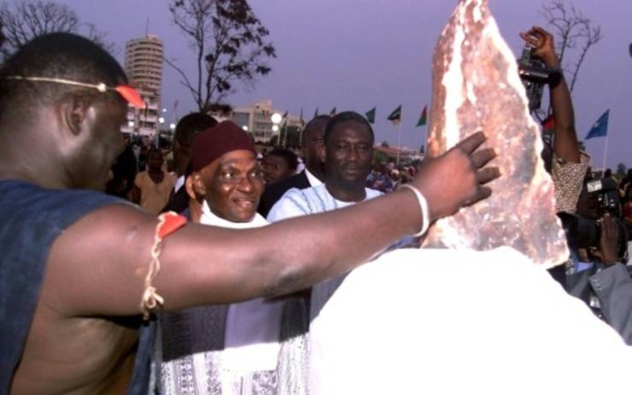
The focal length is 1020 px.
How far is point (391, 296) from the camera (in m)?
1.86
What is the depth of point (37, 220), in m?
1.84
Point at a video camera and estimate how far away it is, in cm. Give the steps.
Location: (535, 77)
Endpoints: (528, 45), (541, 106)
Apparent size = √((541 − 528)² + (106 − 45)²) = 62 px
True size ≈ 15.1 cm
Distance from the camera = focal length × true size / apparent size = 1020 × 15.1 / 62 = 248.4 cm
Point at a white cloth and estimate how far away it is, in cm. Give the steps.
Location: (249, 319)
Endpoints: (205, 202), (258, 370)
Apparent size = √((258 − 205)² + (370 − 202)²) = 176 px
True size ≈ 50.5 cm
Distance from the camera = focal length × true size / apparent size = 1020 × 50.5 / 176 = 292.7 cm
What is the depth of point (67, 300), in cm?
184.3
